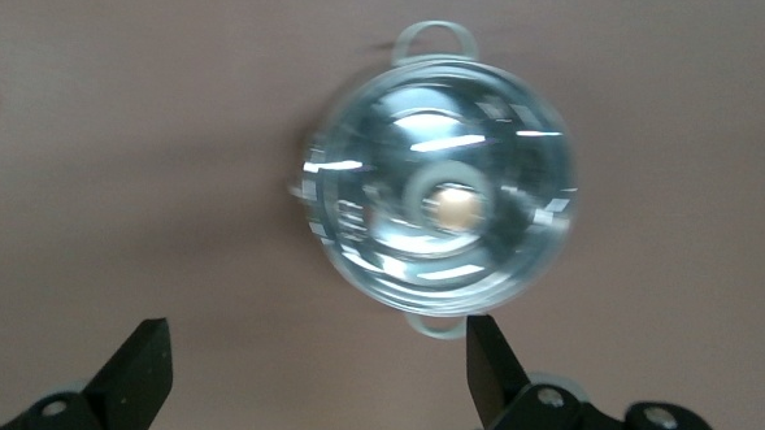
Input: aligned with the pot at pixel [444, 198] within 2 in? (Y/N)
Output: N.
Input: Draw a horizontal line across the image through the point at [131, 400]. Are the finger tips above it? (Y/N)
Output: Y.
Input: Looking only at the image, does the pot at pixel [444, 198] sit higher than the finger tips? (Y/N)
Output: Y.
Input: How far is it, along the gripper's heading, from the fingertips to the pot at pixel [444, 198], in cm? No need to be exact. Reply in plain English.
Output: The fingertips would draw even with the pot at pixel [444, 198] after a forward move of 25 cm.
